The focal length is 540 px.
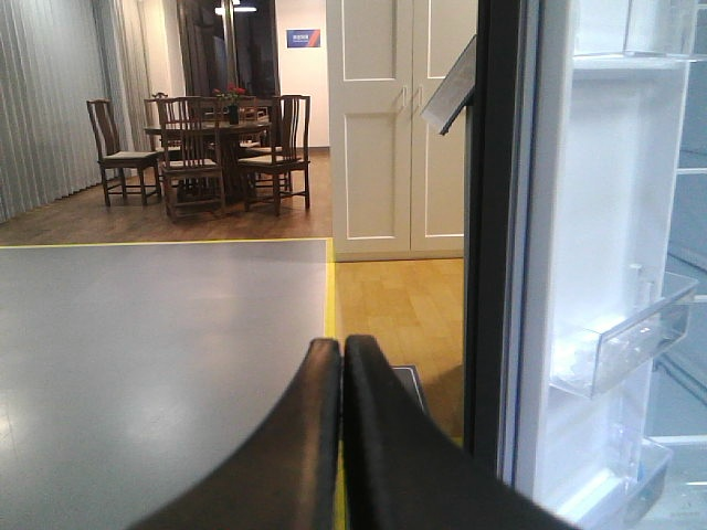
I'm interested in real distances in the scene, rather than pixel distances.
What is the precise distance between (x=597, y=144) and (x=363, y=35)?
279.3cm

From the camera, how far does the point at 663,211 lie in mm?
783

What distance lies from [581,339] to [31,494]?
1390 mm

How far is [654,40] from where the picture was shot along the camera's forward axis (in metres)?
0.69

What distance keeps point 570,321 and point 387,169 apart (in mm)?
2765

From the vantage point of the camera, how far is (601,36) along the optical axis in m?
0.62

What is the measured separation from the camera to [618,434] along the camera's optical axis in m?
0.89

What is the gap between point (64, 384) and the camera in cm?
190.9

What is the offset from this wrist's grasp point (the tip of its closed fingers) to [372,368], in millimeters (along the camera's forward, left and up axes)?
(-20, -6, 6)

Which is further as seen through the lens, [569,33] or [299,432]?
[569,33]

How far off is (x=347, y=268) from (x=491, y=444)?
273.8cm

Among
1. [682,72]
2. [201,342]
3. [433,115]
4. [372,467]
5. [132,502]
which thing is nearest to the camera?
[372,467]

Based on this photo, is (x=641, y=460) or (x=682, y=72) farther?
(x=641, y=460)

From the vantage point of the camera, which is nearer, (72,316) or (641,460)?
(641,460)

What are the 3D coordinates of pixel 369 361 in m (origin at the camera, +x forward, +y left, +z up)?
(0.103, -0.005, -0.023)

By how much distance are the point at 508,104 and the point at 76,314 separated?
242.4cm

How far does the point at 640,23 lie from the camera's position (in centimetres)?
67.0

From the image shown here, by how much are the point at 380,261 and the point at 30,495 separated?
247.7 cm

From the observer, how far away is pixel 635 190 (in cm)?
77.7

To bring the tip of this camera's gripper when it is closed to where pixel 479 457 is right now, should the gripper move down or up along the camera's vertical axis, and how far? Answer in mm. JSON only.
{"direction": "down", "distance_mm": 254}

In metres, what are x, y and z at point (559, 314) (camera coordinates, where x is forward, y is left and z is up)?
(0.700, -0.277, -0.096)

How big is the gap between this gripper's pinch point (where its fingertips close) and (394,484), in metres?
0.06

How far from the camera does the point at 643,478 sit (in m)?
0.90

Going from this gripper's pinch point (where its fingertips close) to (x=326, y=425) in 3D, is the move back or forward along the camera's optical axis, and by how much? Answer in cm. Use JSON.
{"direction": "back", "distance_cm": 3.8}

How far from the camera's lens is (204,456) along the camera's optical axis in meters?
1.52

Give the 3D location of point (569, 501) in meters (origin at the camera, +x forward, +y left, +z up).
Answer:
(0.824, -0.341, -0.394)

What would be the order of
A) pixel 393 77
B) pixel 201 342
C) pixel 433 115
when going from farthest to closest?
1. pixel 393 77
2. pixel 201 342
3. pixel 433 115
